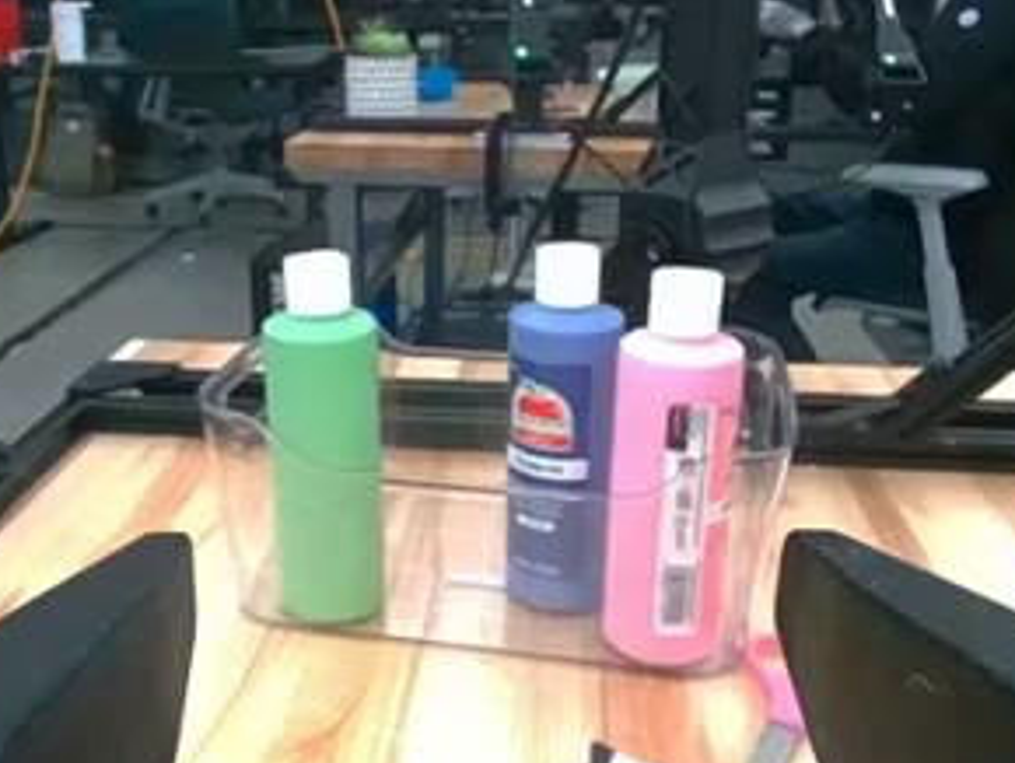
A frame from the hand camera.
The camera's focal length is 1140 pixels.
From the camera's view, would pushing the green bottle at (320, 334) on its left side make it slide toward the pink bottle at (680, 379)? Return JSON.
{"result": "yes"}
Rotate the picture 270 degrees clockwise. Does the green bottle at (320, 334) end up below or above the pink bottle at (680, 379)? Return JSON.
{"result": "below"}
